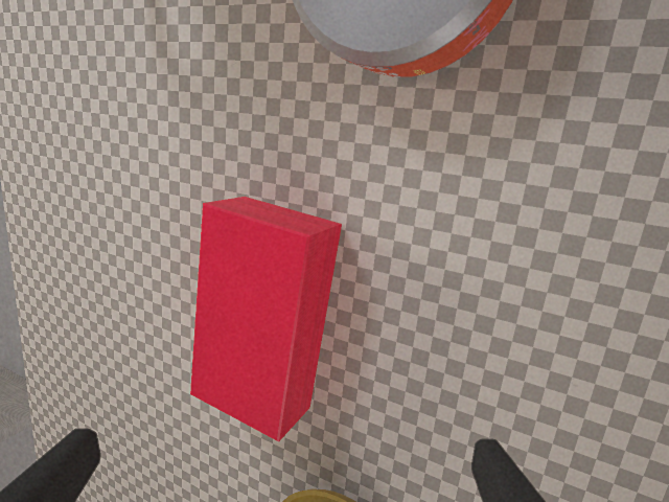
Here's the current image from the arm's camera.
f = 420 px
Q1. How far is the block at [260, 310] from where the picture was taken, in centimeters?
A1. 19.7 centimeters or so.

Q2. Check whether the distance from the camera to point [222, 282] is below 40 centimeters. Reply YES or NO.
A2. YES

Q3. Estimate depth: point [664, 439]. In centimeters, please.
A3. That's 16.5 centimeters.

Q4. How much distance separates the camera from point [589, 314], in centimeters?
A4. About 16.7 centimeters from the camera.

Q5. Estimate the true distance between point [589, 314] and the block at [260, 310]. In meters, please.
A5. ~0.140 meters

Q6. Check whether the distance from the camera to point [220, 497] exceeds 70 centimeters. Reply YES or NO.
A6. NO

